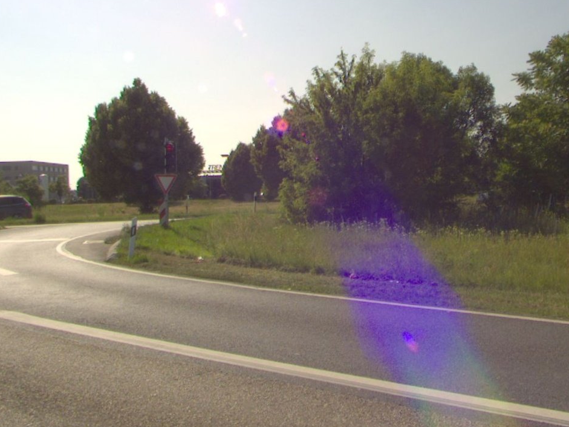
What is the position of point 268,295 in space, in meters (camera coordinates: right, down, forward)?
(-0.24, 1.23, 9.39)

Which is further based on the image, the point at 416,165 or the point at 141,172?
the point at 141,172

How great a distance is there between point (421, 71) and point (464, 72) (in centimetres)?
511

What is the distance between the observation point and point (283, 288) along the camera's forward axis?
998 centimetres

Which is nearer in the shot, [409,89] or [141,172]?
[409,89]

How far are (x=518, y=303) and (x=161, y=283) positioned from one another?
240 inches

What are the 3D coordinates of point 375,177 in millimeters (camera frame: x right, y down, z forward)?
(3434, -1302, 21923)

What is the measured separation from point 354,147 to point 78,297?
16140mm

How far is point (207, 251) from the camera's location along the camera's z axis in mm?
16530

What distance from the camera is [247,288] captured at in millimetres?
10206

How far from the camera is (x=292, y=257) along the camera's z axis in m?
13.2

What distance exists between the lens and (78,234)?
21.4 meters

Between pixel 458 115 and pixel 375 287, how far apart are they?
15601mm

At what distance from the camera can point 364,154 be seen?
73.4ft

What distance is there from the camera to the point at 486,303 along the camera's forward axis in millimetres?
8470

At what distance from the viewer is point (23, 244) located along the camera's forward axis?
18895 mm

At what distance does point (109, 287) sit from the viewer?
10.3 metres

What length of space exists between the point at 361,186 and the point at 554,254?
11.6 meters

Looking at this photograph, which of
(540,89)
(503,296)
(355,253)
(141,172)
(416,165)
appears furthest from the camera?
(141,172)

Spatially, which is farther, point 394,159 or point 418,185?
point 418,185

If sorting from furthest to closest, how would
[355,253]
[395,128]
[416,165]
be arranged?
[395,128], [416,165], [355,253]

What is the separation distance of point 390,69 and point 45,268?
14517 millimetres

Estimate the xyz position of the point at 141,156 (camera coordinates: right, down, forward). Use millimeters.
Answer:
(-10992, -4303, 47133)
